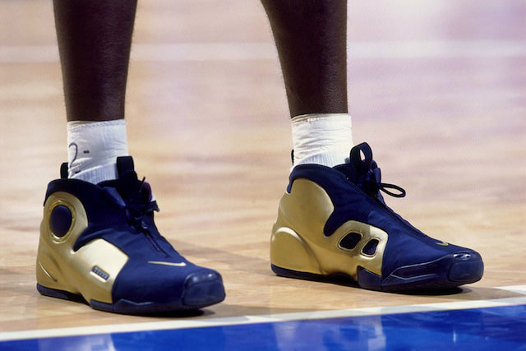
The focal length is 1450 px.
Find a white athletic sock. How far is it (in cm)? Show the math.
Position in the image: (95, 149)
Opposite edges: (77, 178), (117, 119)
Size in pixels = √((117 - 77)² + (178 - 119)²) = 71 px
Physical size ≈ 10.8 cm
Distance from the camera = focal length · physical size / size in pixels = 1450 · 10.8 / 71 = 220.6 cm
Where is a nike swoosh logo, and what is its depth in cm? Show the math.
Position in the image: (168, 263)
Opposite edges: (148, 261), (186, 265)
Size in pixels = √((186 - 148)² + (265 - 261)²) = 38 px
Physical size ≈ 5.4 cm
Distance from the camera = focal length · physical size / size in pixels = 1450 · 5.4 / 38 = 206.1 cm
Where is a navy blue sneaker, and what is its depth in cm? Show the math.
Position in the image: (359, 233)
Opposite edges: (280, 202), (477, 279)
Size in pixels = √((477 - 280)² + (279 - 202)²) = 212 px
Physical size ≈ 33.4 cm
Distance from the camera = focal length · physical size / size in pixels = 1450 · 33.4 / 212 = 228.4 cm
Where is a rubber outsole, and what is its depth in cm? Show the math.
Position in the image: (410, 274)
Opposite edges: (275, 273), (482, 271)
Size in pixels = √((482 - 275)² + (273 - 271)²) = 207 px
Physical size ≈ 30.6 cm
Distance from the camera = focal length · physical size / size in pixels = 1450 · 30.6 / 207 = 214.3 cm
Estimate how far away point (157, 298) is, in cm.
200.9
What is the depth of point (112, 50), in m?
2.183
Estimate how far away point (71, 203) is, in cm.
218.4
